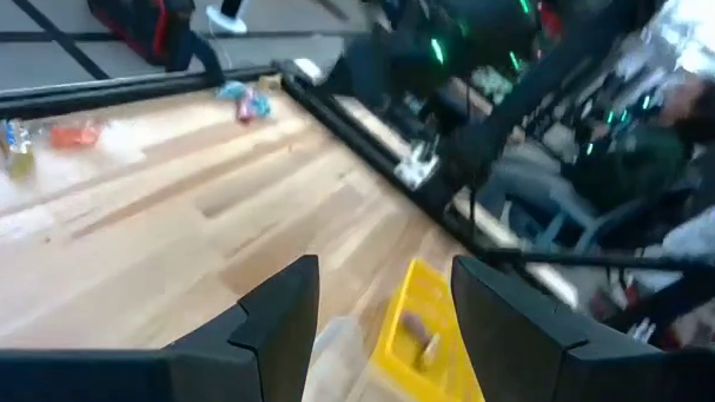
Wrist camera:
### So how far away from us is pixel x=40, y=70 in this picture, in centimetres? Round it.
Approx. 155 cm.

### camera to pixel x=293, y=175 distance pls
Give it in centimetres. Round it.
Approx. 54 cm.

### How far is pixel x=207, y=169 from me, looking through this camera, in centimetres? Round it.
Approx. 46 cm.

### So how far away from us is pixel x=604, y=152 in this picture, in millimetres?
Approx. 1680 mm.

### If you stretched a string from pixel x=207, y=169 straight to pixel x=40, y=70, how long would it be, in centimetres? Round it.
Approx. 165 cm.

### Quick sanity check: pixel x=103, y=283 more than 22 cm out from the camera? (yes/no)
Yes.

